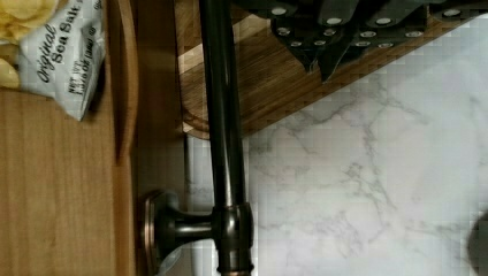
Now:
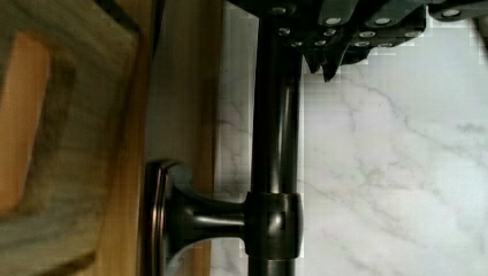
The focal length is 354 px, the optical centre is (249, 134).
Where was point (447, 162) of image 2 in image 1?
hidden
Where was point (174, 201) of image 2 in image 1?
moved
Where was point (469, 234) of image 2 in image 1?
hidden
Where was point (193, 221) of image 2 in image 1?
moved
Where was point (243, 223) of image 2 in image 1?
moved
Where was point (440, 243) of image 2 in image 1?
hidden
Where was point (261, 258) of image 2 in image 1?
moved
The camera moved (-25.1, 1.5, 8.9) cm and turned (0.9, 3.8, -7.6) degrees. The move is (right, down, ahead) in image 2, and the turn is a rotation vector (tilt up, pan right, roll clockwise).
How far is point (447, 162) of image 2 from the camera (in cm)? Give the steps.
Same point in image 1: hidden, so can't triangulate
Depth by eye: about 22.8 cm
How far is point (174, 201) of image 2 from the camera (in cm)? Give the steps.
Same point in image 1: it moved, so can't triangulate
Depth by eye: about 15.3 cm
